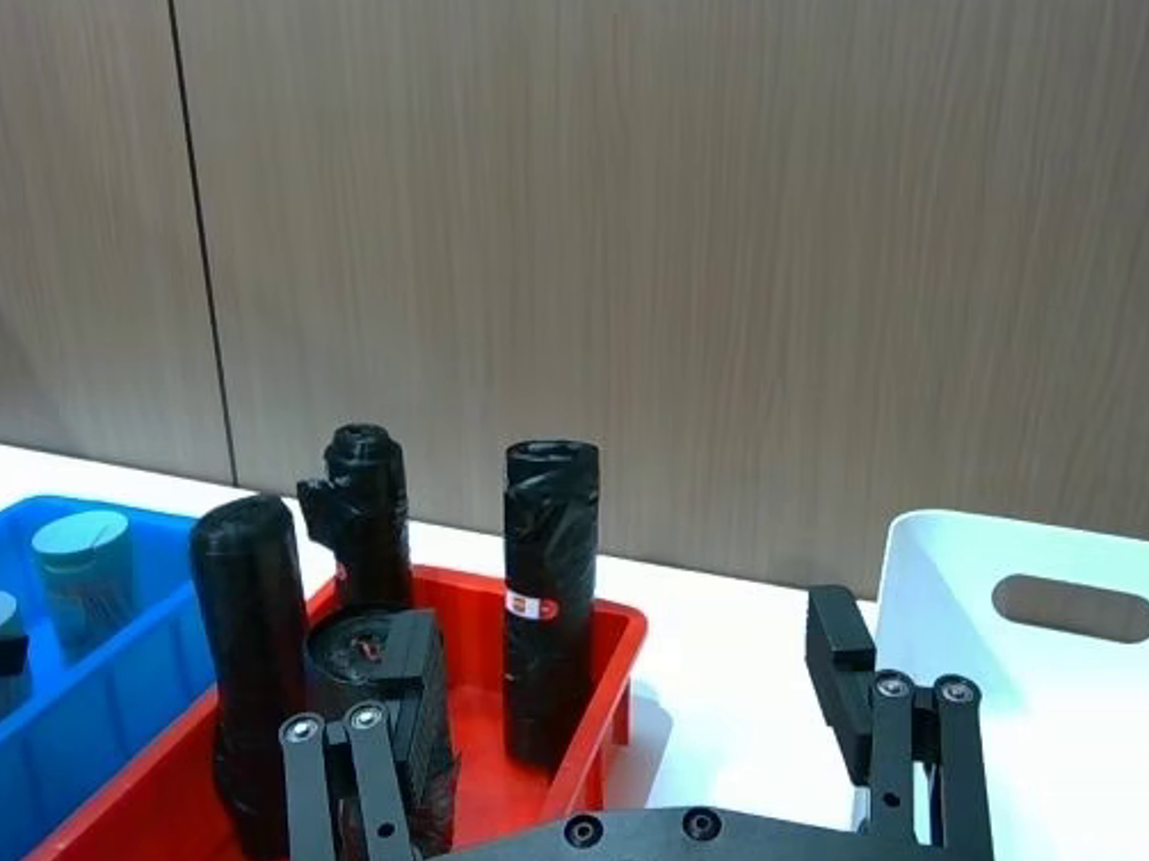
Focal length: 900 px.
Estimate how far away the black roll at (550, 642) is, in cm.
45.4
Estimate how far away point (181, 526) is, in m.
0.545
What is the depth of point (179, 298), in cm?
71.0
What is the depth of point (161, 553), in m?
0.546
